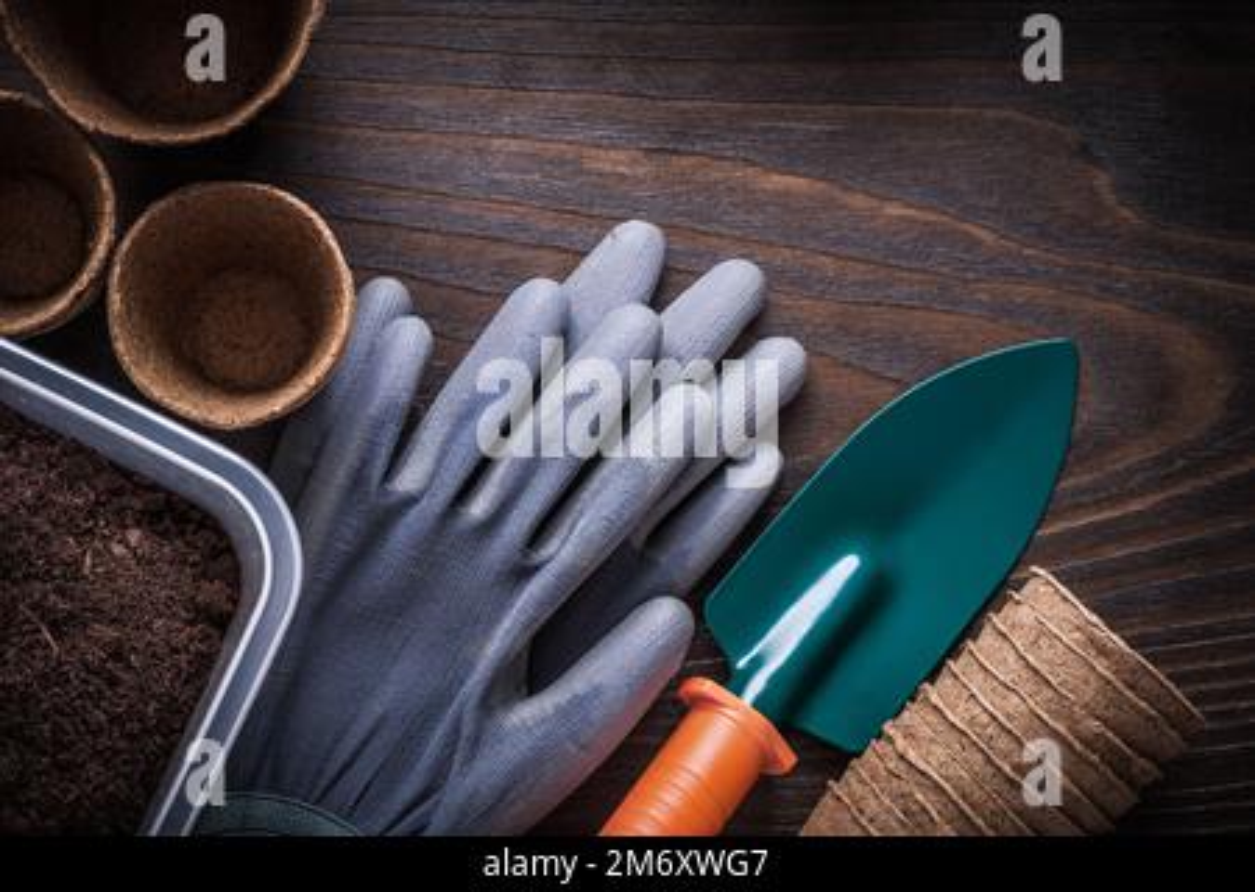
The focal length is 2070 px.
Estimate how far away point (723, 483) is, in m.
0.641
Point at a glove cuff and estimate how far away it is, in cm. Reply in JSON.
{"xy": [269, 818], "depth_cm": 62.6}
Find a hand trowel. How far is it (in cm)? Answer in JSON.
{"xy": [865, 581], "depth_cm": 64.5}
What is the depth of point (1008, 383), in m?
0.641
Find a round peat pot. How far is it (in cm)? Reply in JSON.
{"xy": [230, 305], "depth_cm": 62.7}
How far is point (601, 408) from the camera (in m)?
0.628
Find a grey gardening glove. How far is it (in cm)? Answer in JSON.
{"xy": [489, 564], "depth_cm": 63.2}
